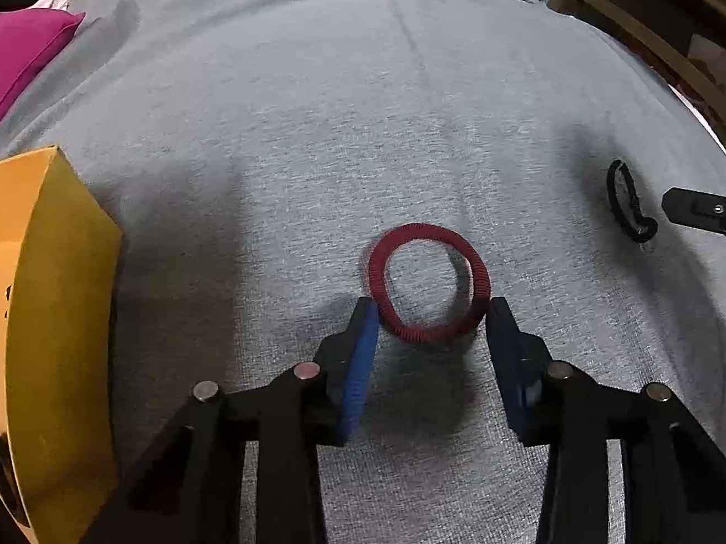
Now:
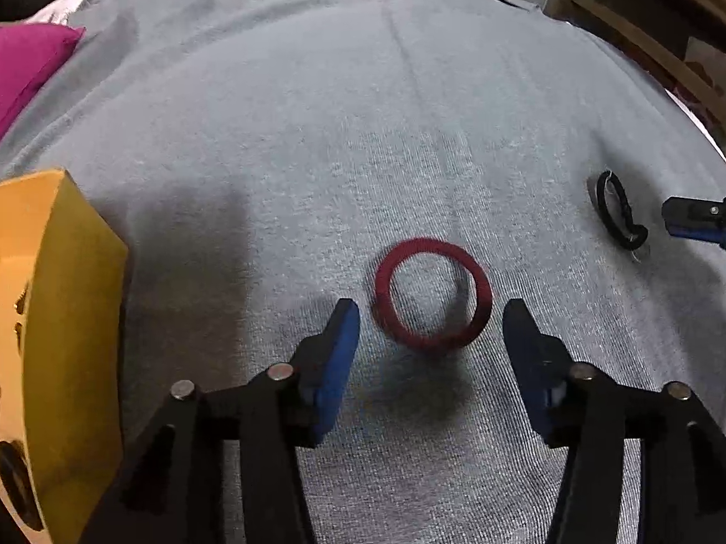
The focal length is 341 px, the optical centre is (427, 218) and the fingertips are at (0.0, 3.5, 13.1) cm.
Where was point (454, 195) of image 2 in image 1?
[462, 181]
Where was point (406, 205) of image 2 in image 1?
[412, 190]
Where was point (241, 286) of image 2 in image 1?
[239, 271]
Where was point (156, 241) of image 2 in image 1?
[152, 227]
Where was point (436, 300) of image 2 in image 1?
[437, 288]
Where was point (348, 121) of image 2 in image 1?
[352, 106]
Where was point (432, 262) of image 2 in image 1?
[433, 249]
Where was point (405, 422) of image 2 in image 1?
[410, 417]
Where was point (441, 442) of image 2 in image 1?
[449, 437]
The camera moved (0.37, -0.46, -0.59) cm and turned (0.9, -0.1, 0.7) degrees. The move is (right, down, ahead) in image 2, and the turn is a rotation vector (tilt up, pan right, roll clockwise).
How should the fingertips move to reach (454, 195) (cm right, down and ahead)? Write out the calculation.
Match in image 1: (462, 181)
Lens distortion: small
Corrected for the turn = (462, 181) rotated by (-0.9, 0.1, -0.7) degrees = (462, 186)
Disparity in y = 186 - 195 = -9 px, too small to triangulate
Estimated depth: about 18.5 cm
Right of the camera = (x - centre x) * depth / focal length = (454 - 427) * 18.5 / 341 = 1.5 cm
Down from the camera = (y - centre y) * depth / focal length = (195 - 218) * 18.5 / 341 = -1.2 cm
Offset = (right, down, depth) - fingertips = (1.5, -1.2, 18.5) - (0.0, 3.5, 13.1) = (1.5, -4.7, 5.4) cm
Is that point where the fingertips would close? no
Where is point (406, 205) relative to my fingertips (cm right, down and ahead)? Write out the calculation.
Match in image 1: (412, 190)
Lens distortion: small
Corrected for the turn = (412, 190) rotated by (-0.9, 0.1, -0.7) degrees = (412, 196)
Disparity in y = 196 - 205 = -9 px, too small to triangulate
Estimated depth: about 17.5 cm
Right of the camera = (x - centre x) * depth / focal length = (406 - 427) * 17.5 / 341 = -1.1 cm
Down from the camera = (y - centre y) * depth / focal length = (205 - 218) * 17.5 / 341 = -0.7 cm
Offset = (right, down, depth) - fingertips = (-1.1, -0.7, 17.5) - (0.0, 3.5, 13.1) = (-1.1, -4.2, 4.4) cm
Is that point where the fingertips would close? no
